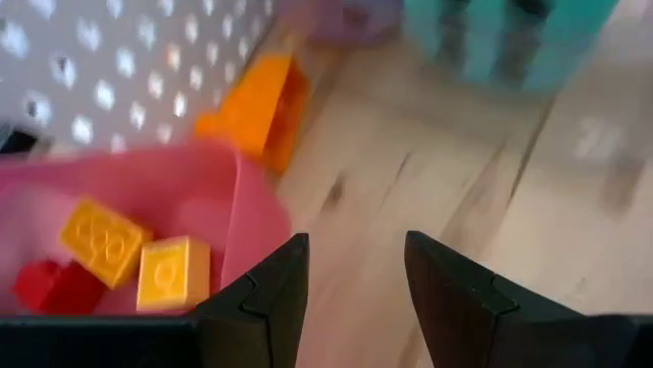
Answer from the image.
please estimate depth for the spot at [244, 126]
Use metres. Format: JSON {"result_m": 0.197}
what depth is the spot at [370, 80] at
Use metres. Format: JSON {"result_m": 0.207}
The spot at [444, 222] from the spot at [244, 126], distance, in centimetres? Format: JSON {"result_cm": 12.5}
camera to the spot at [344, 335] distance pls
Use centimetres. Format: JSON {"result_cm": 16.4}
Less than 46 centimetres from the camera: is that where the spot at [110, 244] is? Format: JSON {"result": true}
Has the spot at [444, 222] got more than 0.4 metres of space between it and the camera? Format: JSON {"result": false}
